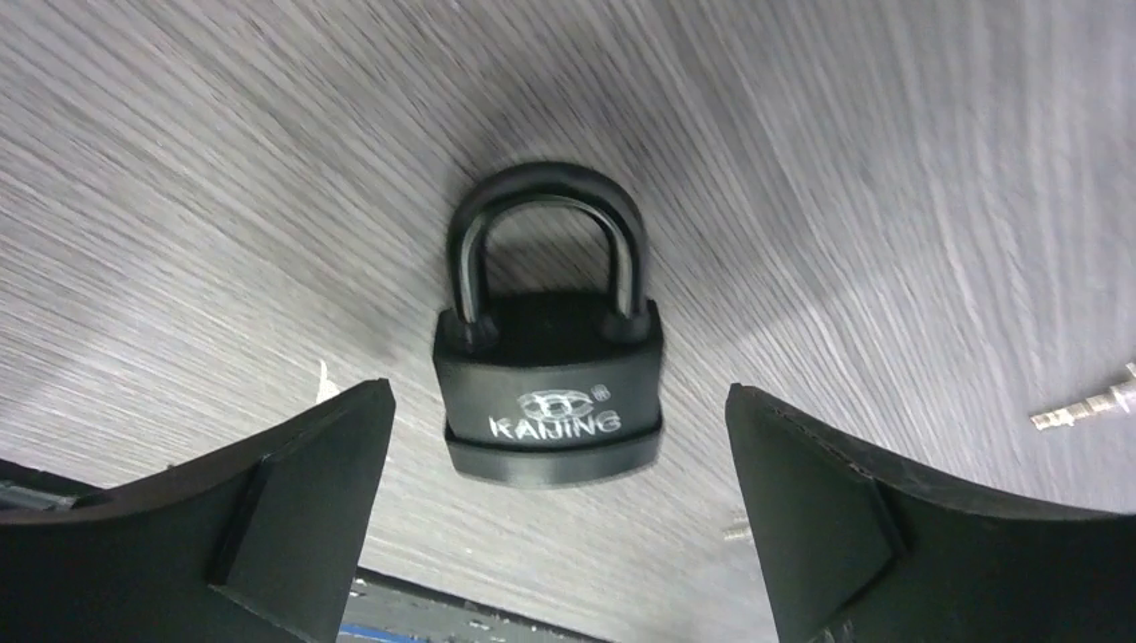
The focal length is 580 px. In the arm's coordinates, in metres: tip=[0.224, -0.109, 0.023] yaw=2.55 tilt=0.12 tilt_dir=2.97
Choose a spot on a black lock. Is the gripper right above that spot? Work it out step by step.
Black lock: at (545, 355)
Spot straight below the gripper: (555, 394)
Gap right in the image ≈ -0.003 m
Gap up in the image ≈ 0.024 m
Image right, in the arm's axes = (cos(yaw), sin(yaw)) = (cos(2.55), sin(2.55)) = (-0.830, 0.558)
Image up, in the arm's axes = (-sin(yaw), cos(yaw)) = (-0.558, -0.830)
Move = gap right * image right + gap up * image up = -0.003 * (-0.830, 0.558) + 0.024 * (-0.558, -0.830) = (-0.011, -0.022) m
New position = tip + move = (0.224, -0.109) + (-0.011, -0.022) = (0.213, -0.131) m
Distance to move = sqrt((-0.011)^2 + (-0.022)^2) = 0.025 m
Lined up (within 0.02 m)? 0.025 >= 0.02, so no
